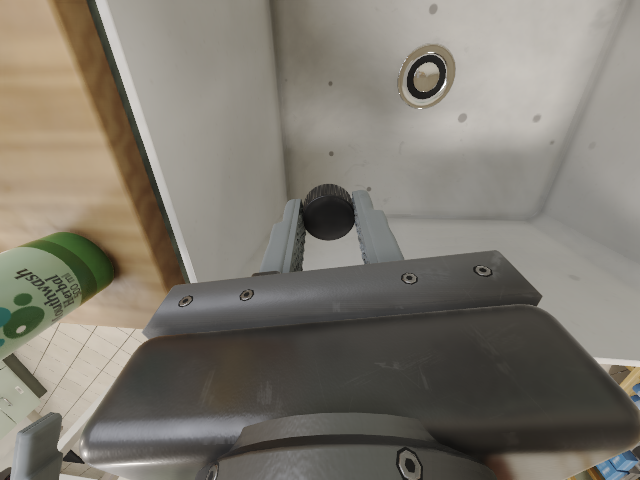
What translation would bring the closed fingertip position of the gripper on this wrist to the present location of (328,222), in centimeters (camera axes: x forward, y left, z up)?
(-1.2, 0.0, -1.1)

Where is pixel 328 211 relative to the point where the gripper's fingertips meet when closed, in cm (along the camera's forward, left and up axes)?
(-1.7, 0.0, -0.5)

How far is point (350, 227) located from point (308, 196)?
3.4cm

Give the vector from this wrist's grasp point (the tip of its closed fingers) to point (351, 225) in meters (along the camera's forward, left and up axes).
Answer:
(-0.011, -0.015, -0.013)

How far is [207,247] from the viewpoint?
0.825 ft

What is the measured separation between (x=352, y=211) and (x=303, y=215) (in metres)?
0.031

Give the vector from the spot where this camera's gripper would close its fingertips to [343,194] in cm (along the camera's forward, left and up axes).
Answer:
(-1.5, -0.9, 0.6)

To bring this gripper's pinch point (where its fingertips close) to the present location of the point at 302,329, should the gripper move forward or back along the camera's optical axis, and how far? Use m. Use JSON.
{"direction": "back", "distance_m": 0.101}

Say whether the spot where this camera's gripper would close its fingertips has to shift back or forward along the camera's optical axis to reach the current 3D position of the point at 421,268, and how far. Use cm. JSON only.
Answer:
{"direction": "back", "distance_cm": 9.0}

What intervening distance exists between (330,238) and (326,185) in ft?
0.114

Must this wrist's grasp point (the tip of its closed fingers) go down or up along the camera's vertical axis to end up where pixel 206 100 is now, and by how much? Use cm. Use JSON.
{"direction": "up", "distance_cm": 11.8}

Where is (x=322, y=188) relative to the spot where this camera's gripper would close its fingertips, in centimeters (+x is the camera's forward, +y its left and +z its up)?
(-1.5, 0.4, 1.0)

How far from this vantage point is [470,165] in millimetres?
442

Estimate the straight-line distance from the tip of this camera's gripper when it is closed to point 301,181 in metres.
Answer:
0.348

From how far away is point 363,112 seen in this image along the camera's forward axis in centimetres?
42.3

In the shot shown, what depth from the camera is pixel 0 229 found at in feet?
0.773

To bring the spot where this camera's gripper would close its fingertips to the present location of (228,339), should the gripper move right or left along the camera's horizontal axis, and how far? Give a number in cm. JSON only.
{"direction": "left", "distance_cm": 3.0}

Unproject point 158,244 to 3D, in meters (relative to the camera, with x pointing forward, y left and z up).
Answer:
(0.236, 0.162, -0.005)

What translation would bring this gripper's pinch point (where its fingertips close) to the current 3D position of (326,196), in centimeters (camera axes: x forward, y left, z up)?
(-2.3, 0.2, 0.3)

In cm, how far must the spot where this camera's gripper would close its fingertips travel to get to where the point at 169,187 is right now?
13.8
